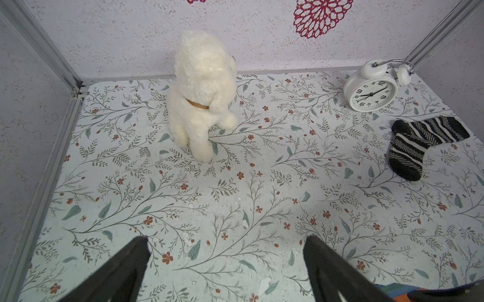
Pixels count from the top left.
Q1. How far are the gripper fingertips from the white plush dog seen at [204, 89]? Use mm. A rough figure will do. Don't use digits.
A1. two hundred twenty-five millimetres

